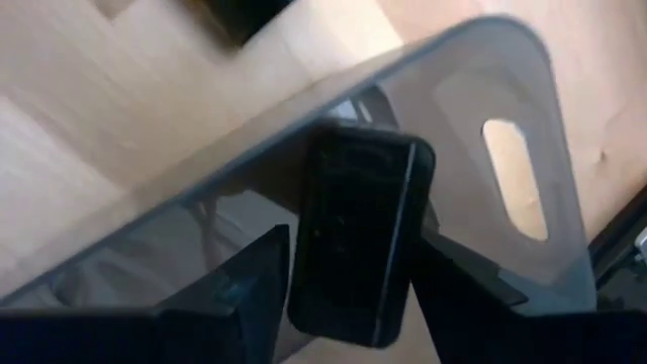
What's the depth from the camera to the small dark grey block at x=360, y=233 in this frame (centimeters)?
8.6
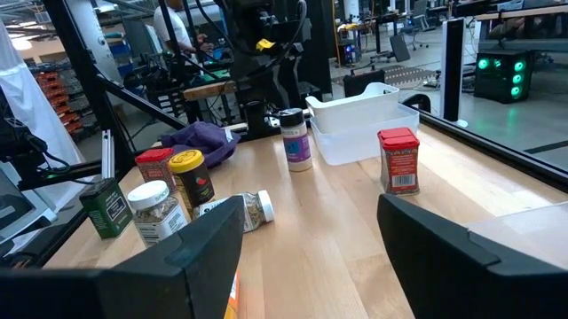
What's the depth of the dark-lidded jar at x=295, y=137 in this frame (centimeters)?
52.6
